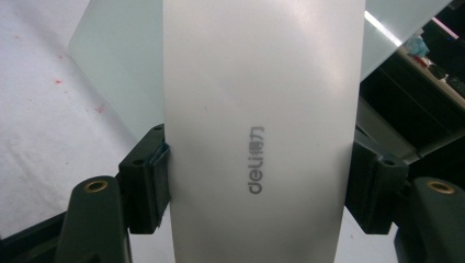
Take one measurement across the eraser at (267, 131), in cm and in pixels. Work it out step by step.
True size ≈ 6.3 cm
Opposite edges: (166, 131), (353, 131)
Size in the image = 353 - 166 = 187 px
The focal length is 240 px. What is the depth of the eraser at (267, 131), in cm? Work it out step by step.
Depth = focal length * true size / size in the image = 240 * 6.3 / 187 = 8.1 cm
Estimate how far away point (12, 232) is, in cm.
14.1
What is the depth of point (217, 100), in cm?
7.7
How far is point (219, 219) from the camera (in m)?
0.086
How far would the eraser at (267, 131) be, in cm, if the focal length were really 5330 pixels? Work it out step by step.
Depth = focal length * true size / size in the image = 5330 * 6.3 / 187 = 179.6 cm
